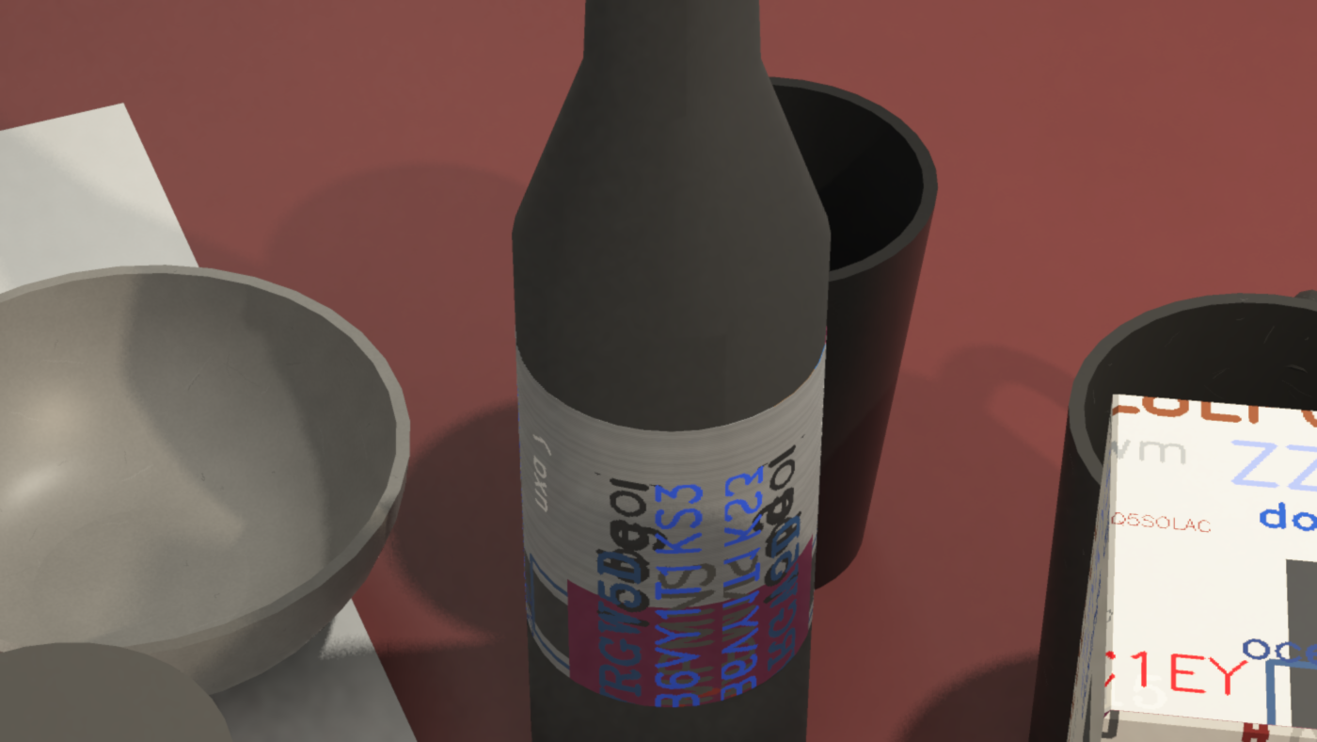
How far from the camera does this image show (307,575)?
690 mm

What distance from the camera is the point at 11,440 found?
71.1 cm

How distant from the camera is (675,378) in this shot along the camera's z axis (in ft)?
1.84

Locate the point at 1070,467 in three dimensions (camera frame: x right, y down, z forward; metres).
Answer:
(0.080, 0.019, 0.595)

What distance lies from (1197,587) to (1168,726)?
0.02 metres

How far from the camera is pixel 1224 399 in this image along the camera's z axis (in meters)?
0.64

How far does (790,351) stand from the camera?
1.868 feet

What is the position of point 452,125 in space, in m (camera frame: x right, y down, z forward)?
(-0.056, -0.067, 0.833)

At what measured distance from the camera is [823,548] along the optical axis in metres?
0.69

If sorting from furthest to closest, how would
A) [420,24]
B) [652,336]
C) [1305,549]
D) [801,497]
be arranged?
[420,24]
[801,497]
[652,336]
[1305,549]

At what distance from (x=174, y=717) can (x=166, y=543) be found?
459mm

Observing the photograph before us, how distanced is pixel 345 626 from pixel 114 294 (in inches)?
3.82

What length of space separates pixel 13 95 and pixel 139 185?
59 mm

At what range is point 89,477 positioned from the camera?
716 millimetres

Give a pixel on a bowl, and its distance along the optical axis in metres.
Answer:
[189,466], 0.719 metres

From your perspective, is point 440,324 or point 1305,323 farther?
point 440,324

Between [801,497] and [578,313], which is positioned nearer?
[578,313]

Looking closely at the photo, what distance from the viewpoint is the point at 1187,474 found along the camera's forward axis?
1.375ft
